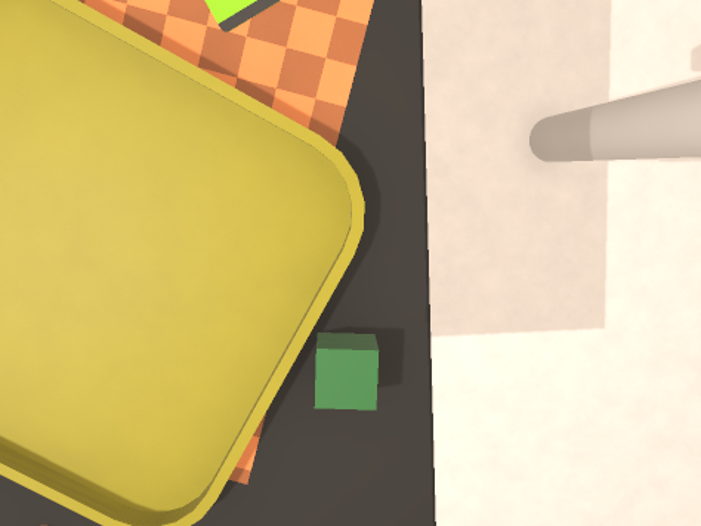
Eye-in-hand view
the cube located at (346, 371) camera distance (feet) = 1
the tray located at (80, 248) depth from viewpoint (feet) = 1
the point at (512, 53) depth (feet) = 4
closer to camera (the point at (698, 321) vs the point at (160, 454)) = point at (160, 454)
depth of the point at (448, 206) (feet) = 4
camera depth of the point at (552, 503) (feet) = 5
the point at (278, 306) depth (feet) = 1
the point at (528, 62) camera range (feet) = 4
